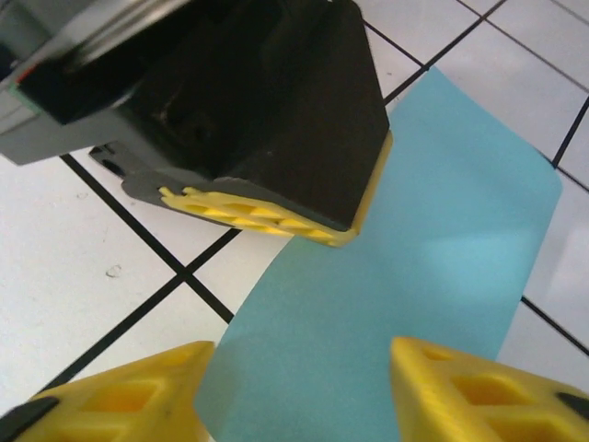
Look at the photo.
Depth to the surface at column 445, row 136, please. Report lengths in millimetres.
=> 209
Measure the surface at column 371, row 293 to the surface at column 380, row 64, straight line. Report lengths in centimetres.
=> 14.9
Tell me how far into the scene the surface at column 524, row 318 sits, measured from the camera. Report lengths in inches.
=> 6.5
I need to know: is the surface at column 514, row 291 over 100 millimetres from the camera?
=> Yes.
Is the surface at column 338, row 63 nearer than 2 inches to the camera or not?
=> No.
